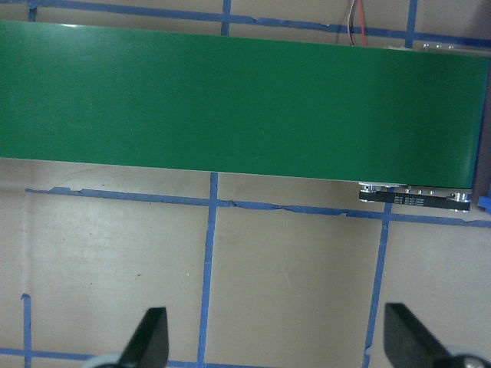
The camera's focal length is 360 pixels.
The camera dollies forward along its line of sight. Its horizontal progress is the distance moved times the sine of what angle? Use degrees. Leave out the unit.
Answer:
7
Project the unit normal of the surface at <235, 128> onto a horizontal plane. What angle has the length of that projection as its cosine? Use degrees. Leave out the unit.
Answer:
88
